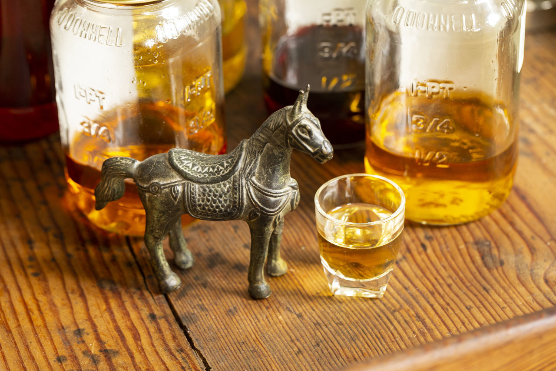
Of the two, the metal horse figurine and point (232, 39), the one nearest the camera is the metal horse figurine.
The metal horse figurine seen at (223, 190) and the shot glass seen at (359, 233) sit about 8.0 cm from each other.
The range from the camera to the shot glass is 57.7 cm.
